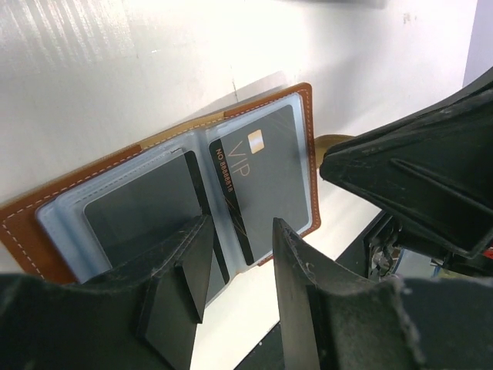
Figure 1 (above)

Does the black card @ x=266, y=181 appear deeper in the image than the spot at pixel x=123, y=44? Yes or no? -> yes
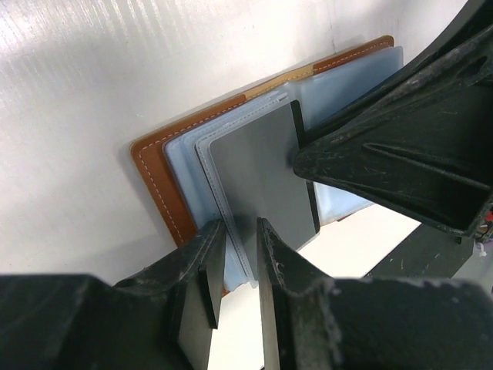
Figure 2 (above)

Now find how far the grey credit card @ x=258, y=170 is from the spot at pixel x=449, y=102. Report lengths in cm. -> 8.4cm
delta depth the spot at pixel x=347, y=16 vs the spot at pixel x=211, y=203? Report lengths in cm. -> 2.2cm
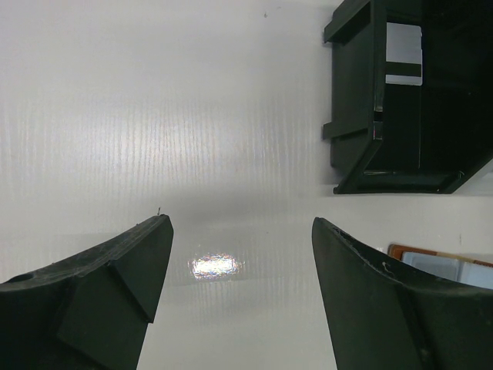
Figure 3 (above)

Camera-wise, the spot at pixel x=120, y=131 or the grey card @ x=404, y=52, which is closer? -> the spot at pixel x=120, y=131
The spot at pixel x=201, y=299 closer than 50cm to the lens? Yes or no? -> yes
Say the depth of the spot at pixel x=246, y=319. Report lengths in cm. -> 27.0cm
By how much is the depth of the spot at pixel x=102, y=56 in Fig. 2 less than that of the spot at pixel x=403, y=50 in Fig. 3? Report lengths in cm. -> 18.0cm
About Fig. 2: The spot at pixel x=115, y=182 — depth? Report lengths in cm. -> 12.5cm
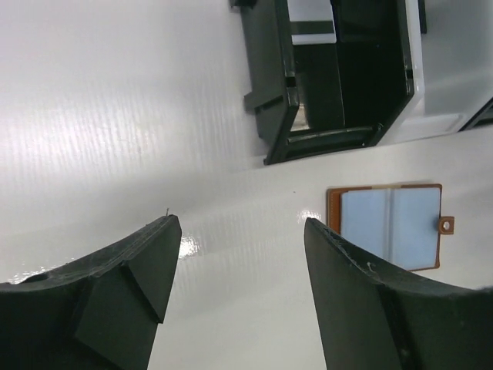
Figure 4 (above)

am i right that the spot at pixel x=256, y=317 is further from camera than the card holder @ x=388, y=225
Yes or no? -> no
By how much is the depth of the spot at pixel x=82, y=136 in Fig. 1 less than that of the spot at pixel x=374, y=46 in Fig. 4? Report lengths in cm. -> 14.9cm
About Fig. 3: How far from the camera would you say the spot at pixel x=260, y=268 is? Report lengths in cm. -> 27.2cm
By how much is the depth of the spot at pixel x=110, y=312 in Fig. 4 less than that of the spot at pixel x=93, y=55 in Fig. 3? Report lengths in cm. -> 15.6cm
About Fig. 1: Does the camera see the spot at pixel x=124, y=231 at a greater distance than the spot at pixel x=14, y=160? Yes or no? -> yes
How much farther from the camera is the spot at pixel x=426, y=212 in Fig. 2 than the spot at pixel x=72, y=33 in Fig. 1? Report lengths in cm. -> 2.8cm
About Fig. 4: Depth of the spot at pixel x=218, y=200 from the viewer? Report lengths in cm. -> 27.0cm
